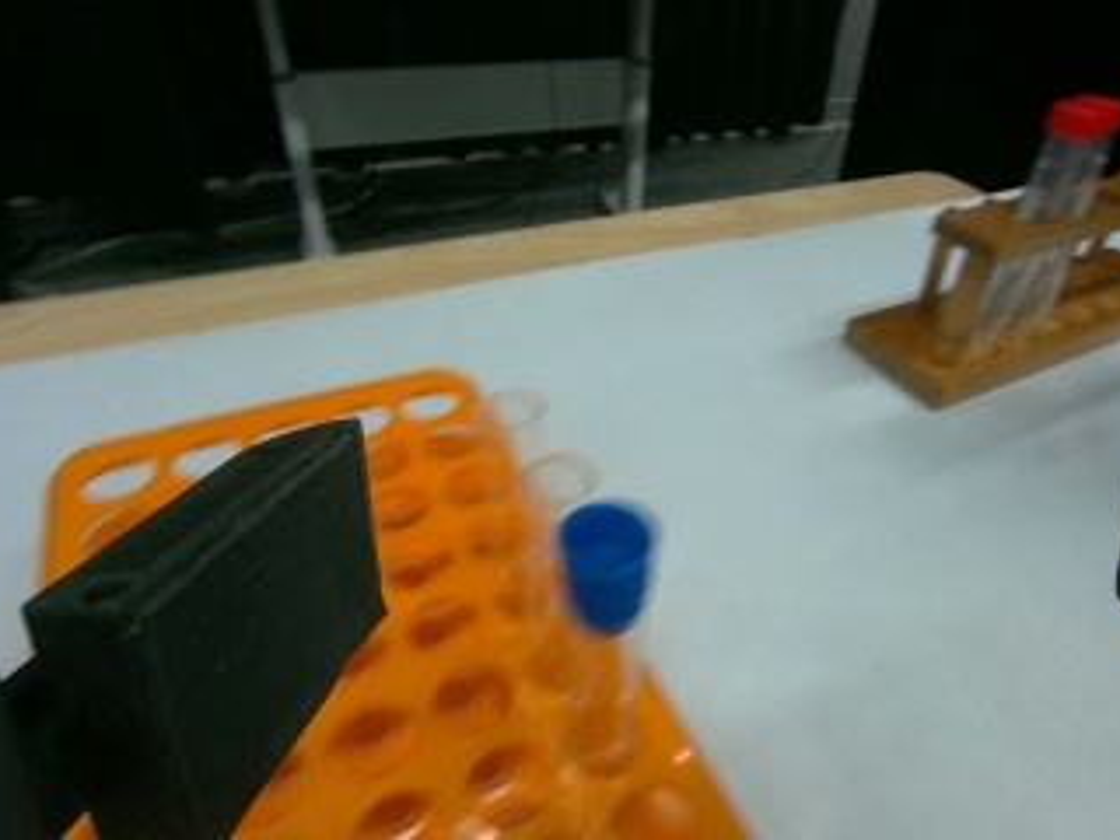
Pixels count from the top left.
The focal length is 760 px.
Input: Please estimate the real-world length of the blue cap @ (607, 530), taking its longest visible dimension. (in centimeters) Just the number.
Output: 2.2
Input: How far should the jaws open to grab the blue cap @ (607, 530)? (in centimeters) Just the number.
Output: 1.3
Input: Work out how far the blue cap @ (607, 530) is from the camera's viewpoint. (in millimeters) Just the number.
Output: 126
